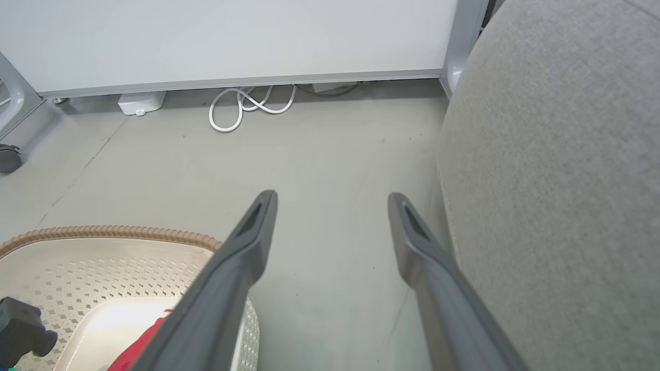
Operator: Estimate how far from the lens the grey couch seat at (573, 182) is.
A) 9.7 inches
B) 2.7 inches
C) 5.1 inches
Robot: C)
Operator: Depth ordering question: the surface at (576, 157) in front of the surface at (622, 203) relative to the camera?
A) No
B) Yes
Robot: A)
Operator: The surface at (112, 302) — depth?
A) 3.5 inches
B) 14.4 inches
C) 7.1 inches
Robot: B)
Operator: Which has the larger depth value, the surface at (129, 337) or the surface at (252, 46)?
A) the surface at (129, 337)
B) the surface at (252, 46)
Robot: B)
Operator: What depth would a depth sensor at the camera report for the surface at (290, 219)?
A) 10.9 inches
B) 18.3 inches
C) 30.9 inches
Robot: B)
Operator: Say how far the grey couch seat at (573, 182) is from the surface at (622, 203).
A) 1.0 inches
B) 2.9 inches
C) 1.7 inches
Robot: A)
